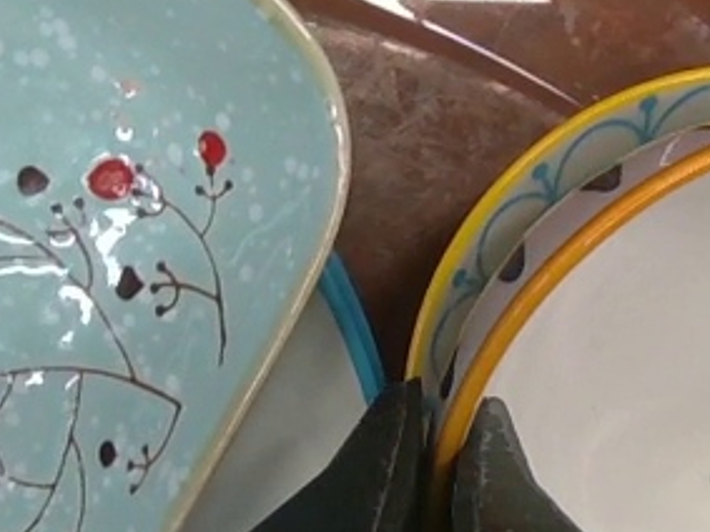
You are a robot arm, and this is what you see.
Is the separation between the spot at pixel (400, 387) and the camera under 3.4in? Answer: nope
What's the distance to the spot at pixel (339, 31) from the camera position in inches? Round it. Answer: 8in
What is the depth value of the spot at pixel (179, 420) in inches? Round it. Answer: 6in
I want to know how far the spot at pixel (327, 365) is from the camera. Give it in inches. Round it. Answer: 6in
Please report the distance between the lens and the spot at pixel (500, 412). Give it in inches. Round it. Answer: 5in
